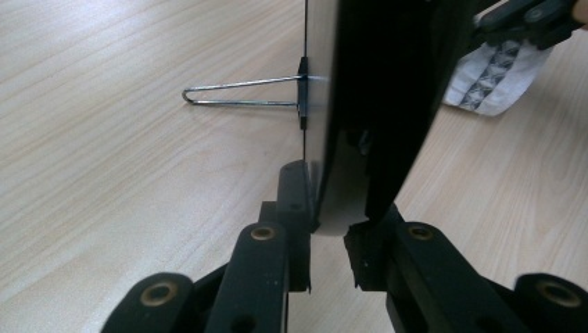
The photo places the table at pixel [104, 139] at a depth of 16.5cm.
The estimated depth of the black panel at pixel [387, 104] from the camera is 4.3cm.
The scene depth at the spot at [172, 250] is 14.8cm.
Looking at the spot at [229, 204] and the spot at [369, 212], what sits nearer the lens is the spot at [369, 212].
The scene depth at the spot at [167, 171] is 16.4cm.
